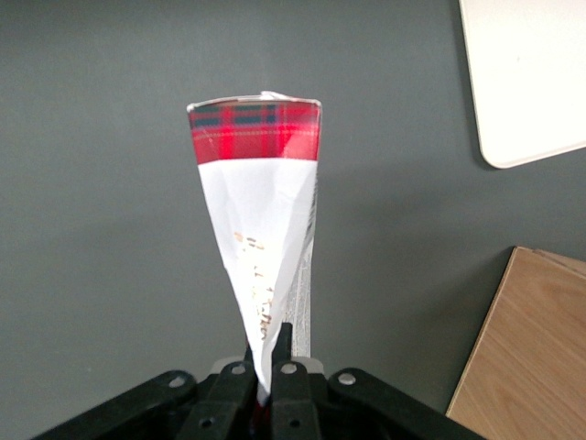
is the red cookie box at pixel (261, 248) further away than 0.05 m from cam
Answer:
yep
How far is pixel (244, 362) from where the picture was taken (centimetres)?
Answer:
Close to 11.9 cm.
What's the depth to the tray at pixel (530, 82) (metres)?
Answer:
Approximately 0.465 m.
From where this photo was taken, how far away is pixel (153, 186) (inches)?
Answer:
Looks like 19.5 in.
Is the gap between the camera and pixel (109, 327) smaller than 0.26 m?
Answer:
nope
